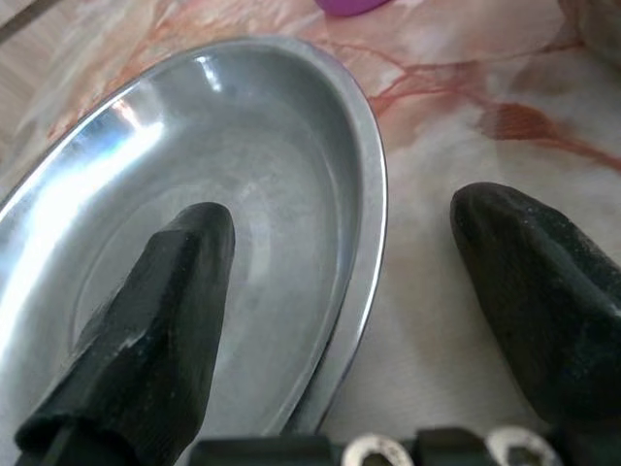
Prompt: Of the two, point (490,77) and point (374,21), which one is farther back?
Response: point (374,21)

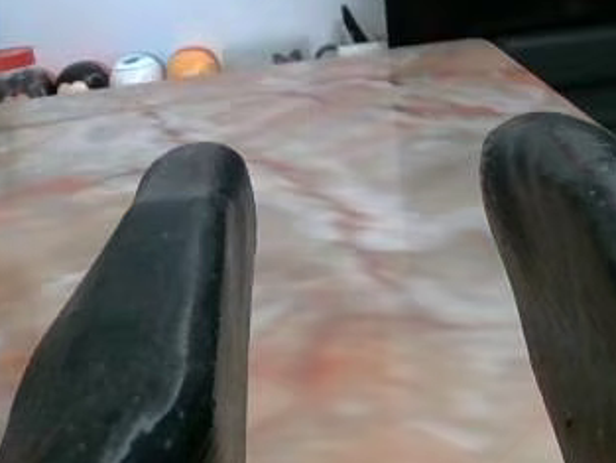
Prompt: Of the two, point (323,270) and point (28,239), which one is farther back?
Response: point (28,239)

